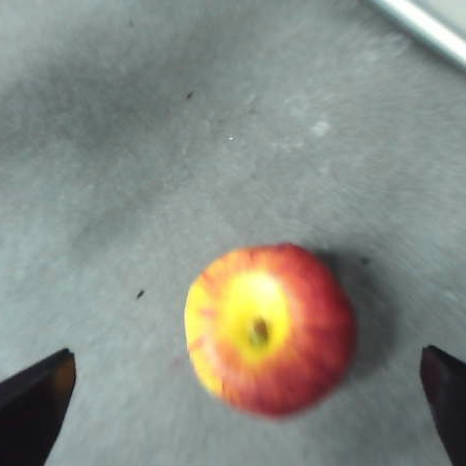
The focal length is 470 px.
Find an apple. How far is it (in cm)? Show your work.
Position in the image: (271, 319)
Edge pixels: (261, 247), (280, 416)
Apparent size = √((280 - 261)² + (416 - 247)²) = 170 px
Actual size ≈ 6.6 cm
Distance = focal length × actual size / apparent size = 470 × 6.6 / 170 = 18.2 cm
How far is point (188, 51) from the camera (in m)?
0.298
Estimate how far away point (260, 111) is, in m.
0.275
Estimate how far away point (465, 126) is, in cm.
24.6
